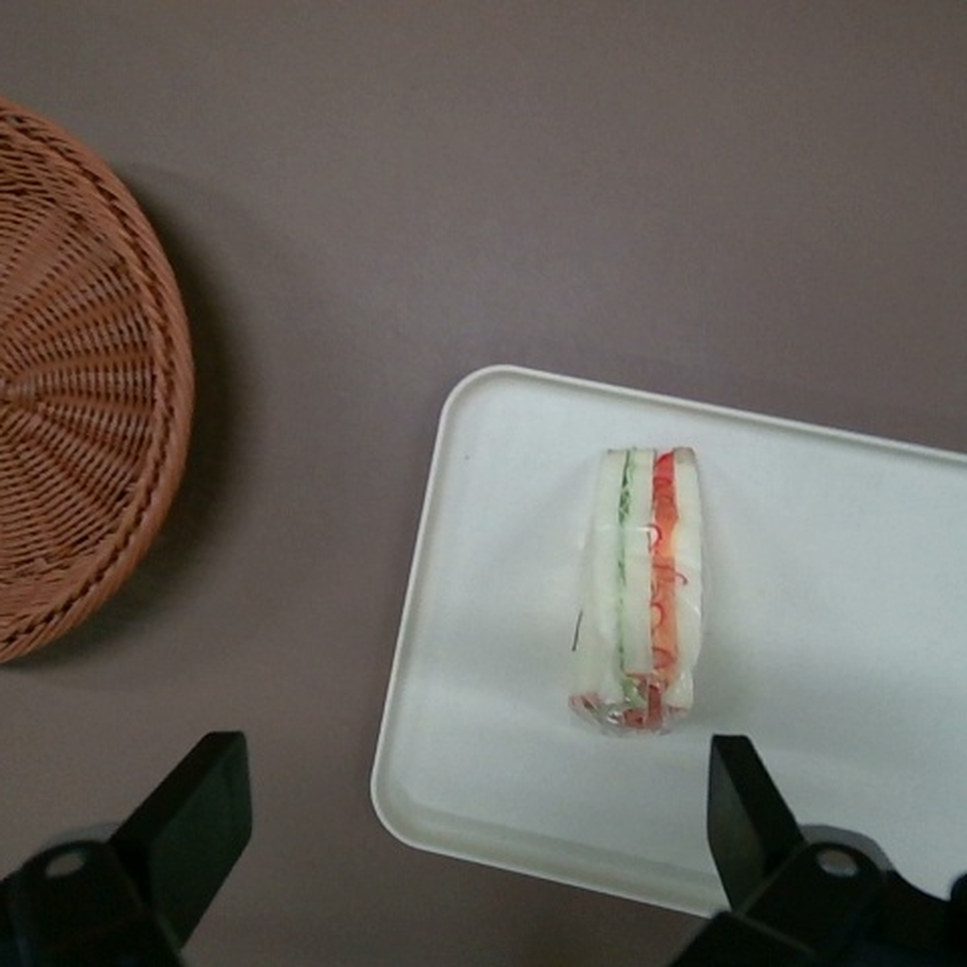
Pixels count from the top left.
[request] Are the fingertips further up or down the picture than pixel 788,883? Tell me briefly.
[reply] In the picture, the fingertips appear further up.
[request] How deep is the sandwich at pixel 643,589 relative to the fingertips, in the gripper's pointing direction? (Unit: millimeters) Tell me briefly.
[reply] Roughly 183 mm.
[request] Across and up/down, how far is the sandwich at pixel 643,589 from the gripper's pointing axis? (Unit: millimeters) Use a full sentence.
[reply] It's 58 mm right and 20 mm down in the gripper's frame.
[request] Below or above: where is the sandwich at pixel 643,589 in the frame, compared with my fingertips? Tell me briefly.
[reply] In the frame, the sandwich at pixel 643,589 is above the fingertips.
